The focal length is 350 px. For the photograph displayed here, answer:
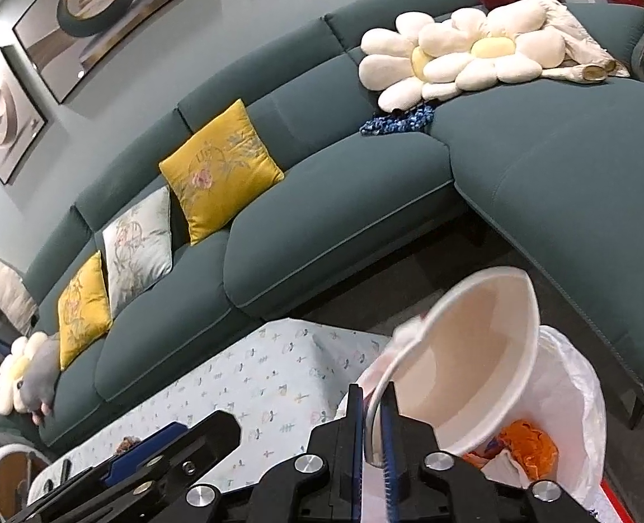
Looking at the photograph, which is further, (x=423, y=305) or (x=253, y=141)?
(x=253, y=141)

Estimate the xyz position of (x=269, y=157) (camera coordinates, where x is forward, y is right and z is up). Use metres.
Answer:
(1.197, -0.190, 0.373)

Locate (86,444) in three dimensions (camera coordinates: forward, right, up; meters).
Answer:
(0.638, -0.621, -0.423)

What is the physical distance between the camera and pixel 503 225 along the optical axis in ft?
2.034

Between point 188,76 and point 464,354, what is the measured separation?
164.1 centimetres

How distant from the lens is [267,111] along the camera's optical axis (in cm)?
129.4

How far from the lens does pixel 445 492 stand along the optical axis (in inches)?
2.47

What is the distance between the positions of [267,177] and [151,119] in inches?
29.96

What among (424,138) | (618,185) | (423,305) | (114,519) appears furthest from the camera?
(423,305)

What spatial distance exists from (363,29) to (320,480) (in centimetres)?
155.4

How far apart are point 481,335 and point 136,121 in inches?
67.96

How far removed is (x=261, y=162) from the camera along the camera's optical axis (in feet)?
3.864

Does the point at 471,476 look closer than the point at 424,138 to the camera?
Yes

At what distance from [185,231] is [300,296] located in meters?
0.675

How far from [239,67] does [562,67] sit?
1197 millimetres

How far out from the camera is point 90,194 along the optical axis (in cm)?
142.1

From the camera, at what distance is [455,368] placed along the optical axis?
0.460 ft

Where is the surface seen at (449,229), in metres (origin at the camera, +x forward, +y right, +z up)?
(1.180, 0.447, 0.122)

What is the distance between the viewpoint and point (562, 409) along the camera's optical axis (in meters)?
0.262

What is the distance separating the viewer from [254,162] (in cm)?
117.6

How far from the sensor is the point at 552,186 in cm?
50.2

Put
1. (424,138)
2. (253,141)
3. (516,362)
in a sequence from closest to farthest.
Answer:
(516,362) → (424,138) → (253,141)

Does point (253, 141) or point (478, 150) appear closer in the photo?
point (478, 150)
